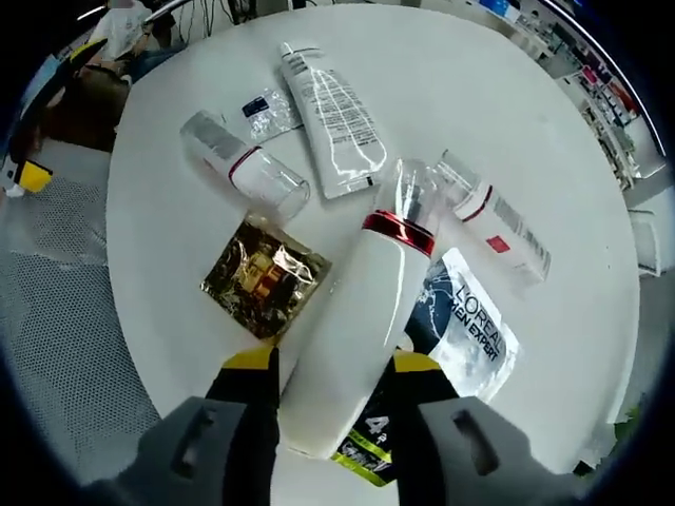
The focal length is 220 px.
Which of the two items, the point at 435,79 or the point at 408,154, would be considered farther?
the point at 435,79

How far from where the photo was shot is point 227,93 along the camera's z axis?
166mm

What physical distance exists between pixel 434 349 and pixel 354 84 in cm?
23.1

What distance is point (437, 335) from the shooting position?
4.85 inches

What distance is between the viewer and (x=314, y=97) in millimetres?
136

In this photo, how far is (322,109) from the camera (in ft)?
0.45

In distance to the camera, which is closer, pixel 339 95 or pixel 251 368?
pixel 251 368

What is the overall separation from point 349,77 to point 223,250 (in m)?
0.20

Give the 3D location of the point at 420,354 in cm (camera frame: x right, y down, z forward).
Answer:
(4.1, 4.9, 9.3)

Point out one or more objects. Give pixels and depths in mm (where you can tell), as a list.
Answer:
- white tube (332,116): 137 mm
- gold foil sachet (264,277): 130 mm
- clear-capped small bottle (240,163)
- red band (399,231)
- round white counter (191,337): 122 mm
- red label (498,244): 125 mm

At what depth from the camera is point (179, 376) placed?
0.12m

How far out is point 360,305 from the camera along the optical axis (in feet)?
0.31

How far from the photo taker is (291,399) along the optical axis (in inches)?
3.38

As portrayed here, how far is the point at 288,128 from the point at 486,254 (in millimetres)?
181

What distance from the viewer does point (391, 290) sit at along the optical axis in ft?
0.31

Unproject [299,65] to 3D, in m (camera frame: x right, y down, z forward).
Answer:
(-0.031, -0.162, 0.141)

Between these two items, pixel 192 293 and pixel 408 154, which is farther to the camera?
pixel 408 154

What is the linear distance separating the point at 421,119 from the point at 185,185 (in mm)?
208
